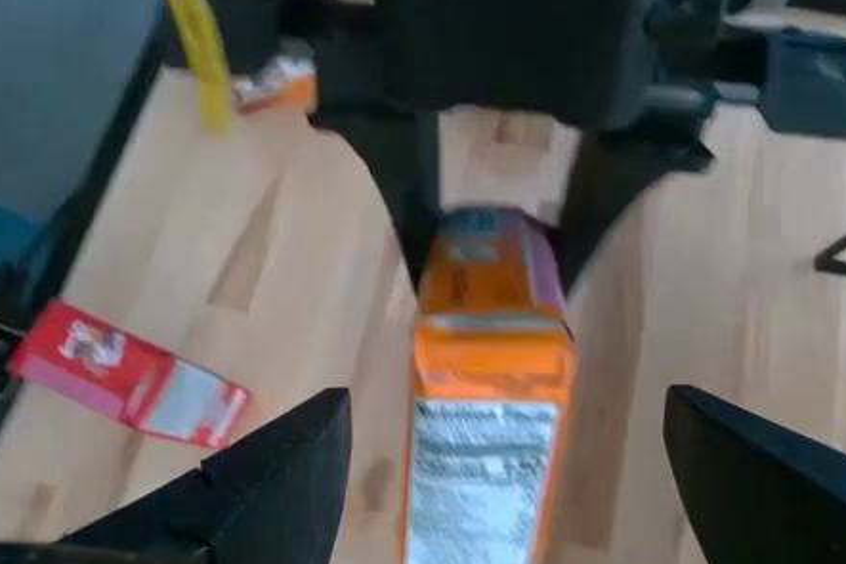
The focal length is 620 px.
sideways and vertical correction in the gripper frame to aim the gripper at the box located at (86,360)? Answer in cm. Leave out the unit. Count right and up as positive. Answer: (-18.8, -7.3)
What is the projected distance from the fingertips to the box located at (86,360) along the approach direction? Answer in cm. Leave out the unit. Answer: 16.9
